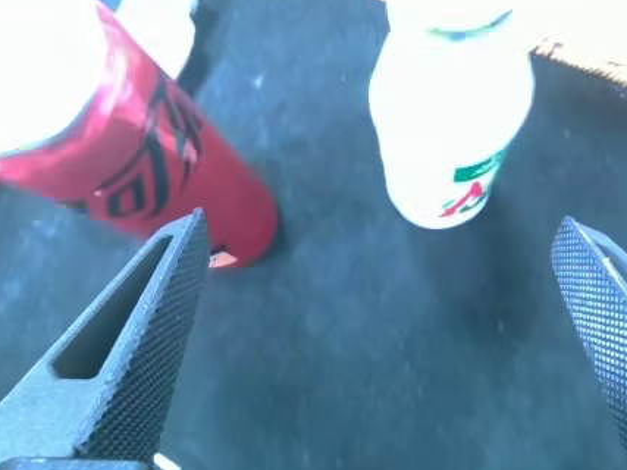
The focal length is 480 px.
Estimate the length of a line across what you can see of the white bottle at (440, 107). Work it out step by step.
True size ≈ 5.1 cm
Edge pixels: (371, 109), (531, 105)
Size in pixels = sqrt((531 - 371)^2 + (109 - 105)^2) = 160 px
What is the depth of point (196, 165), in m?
0.161
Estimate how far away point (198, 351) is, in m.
0.247
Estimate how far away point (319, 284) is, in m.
0.244
